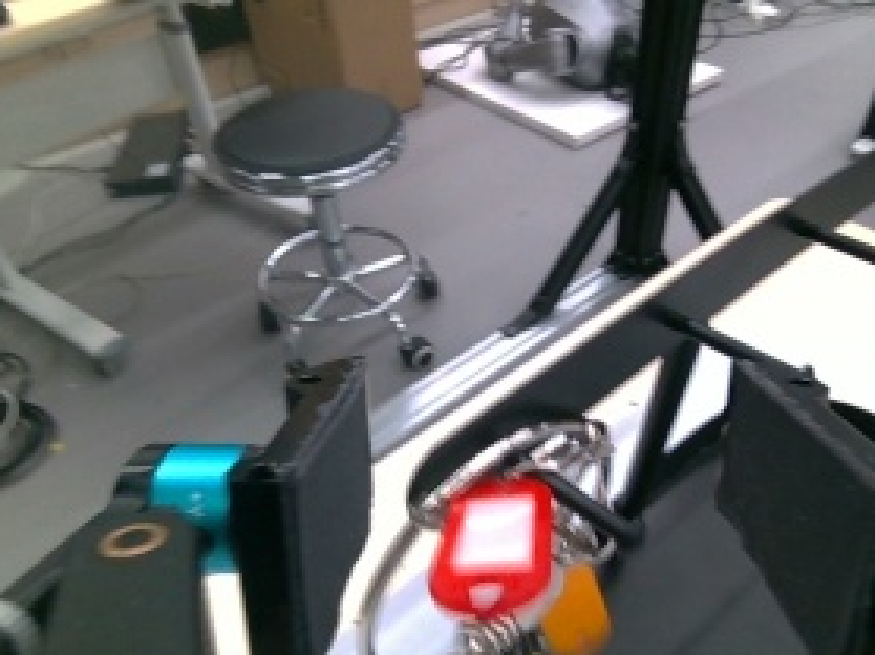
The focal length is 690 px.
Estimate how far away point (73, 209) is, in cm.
186.4
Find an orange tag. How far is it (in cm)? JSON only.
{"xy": [577, 621], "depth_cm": 22.6}
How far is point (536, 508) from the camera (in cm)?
14.1
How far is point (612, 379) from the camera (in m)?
0.18
